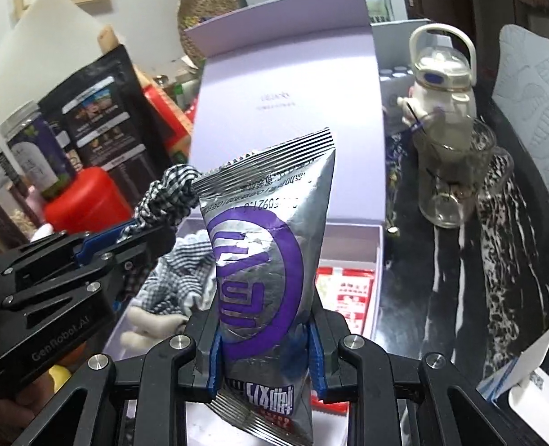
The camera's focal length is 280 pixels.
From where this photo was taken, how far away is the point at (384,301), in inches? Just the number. 9.5
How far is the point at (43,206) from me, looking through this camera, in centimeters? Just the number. 24.8
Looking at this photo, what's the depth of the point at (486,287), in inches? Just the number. 8.3
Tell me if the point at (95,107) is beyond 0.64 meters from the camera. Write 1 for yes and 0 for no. 0
